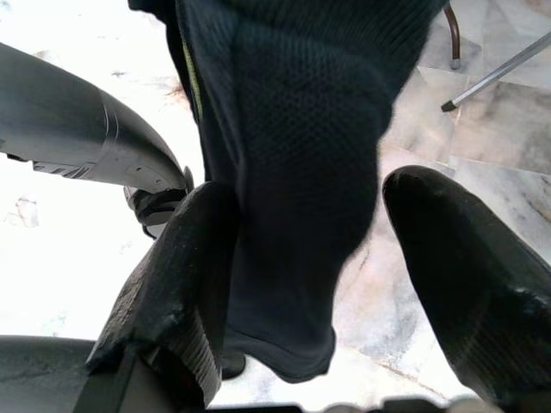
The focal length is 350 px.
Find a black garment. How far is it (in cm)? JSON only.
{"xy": [452, 268], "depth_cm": 6.8}
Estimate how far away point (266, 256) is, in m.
0.092
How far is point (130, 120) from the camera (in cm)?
36.4
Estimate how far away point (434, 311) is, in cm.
7.5
